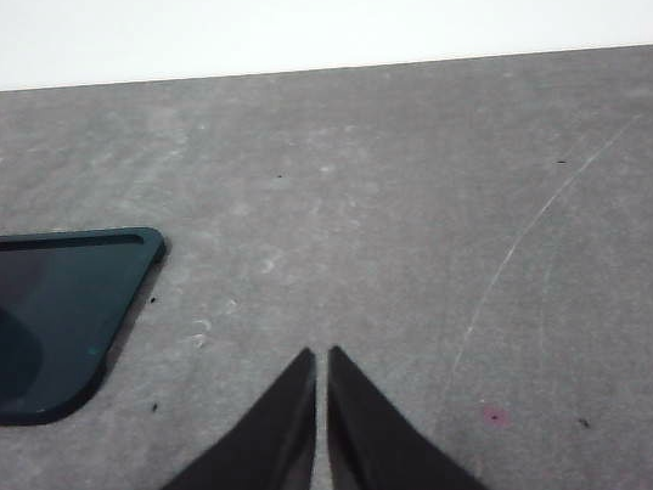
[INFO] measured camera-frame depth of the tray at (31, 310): 33 cm
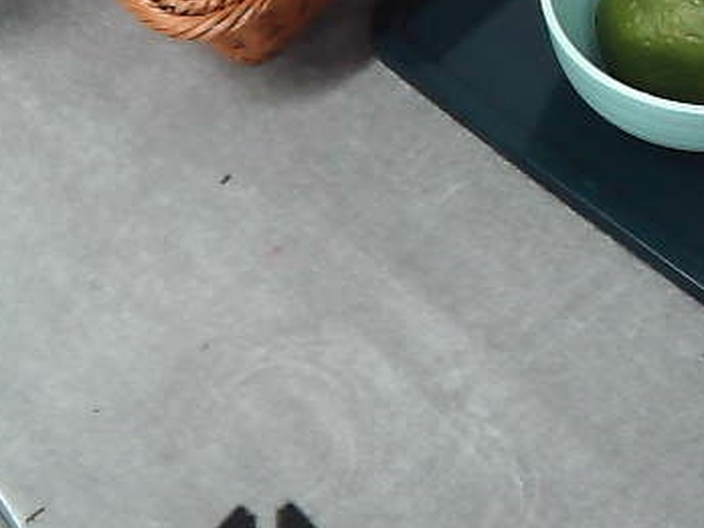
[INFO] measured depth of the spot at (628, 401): 32 cm
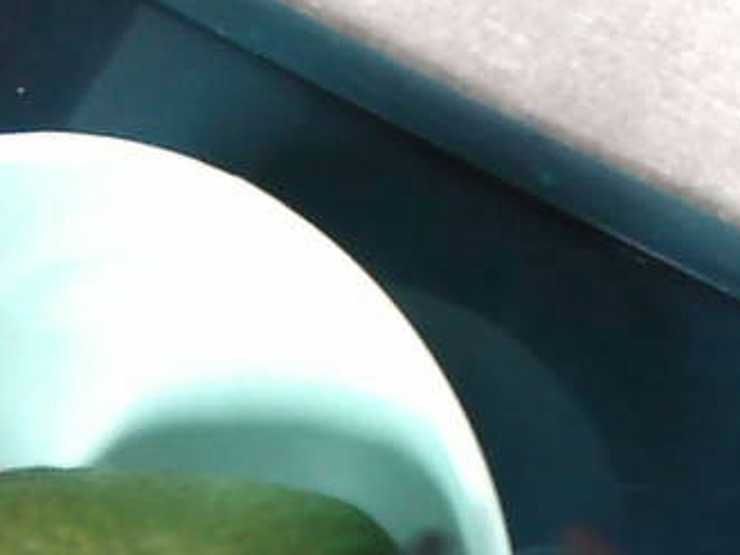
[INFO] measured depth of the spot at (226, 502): 13 cm
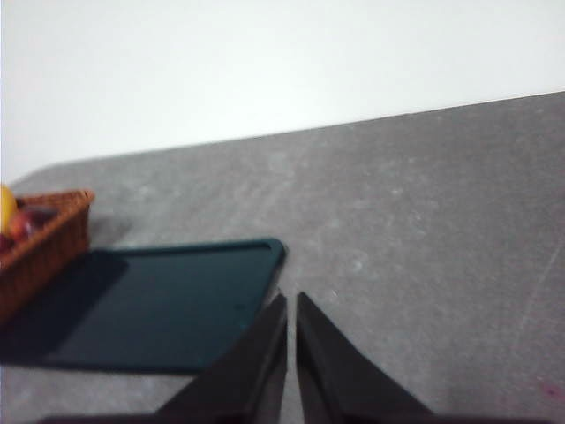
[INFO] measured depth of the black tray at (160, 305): 37 cm
